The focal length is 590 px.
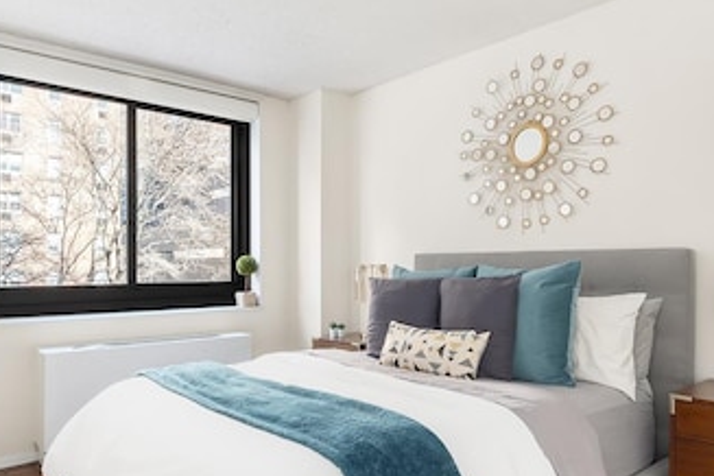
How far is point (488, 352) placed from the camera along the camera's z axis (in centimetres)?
256

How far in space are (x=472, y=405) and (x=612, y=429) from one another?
70 centimetres

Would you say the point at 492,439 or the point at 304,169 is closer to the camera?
the point at 492,439

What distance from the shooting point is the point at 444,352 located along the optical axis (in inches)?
103

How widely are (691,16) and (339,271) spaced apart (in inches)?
109

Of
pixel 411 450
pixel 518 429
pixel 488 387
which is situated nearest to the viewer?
pixel 411 450

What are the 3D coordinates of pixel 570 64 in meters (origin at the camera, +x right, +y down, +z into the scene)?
(1.16, -0.93, 3.28)

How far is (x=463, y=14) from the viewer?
10.8 ft

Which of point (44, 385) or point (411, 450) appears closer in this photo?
point (411, 450)

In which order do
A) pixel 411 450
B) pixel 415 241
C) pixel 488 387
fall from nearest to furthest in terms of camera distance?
1. pixel 411 450
2. pixel 488 387
3. pixel 415 241

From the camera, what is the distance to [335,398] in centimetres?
203

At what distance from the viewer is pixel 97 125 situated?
13.4 ft

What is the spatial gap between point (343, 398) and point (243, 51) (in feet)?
8.46

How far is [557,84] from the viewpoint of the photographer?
3337 millimetres

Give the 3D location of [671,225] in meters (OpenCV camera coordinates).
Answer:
(1.50, -0.05, 2.84)

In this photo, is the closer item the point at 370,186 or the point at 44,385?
the point at 44,385

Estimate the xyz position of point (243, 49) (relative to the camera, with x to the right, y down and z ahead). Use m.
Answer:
(-0.71, -1.17, 3.78)

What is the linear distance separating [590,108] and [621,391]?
1.51 metres

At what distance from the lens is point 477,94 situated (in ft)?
12.4

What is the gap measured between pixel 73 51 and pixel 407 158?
89.3 inches

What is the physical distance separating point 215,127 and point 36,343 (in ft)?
6.83

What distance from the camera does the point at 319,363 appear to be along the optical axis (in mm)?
2759

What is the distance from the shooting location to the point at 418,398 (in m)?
2.09
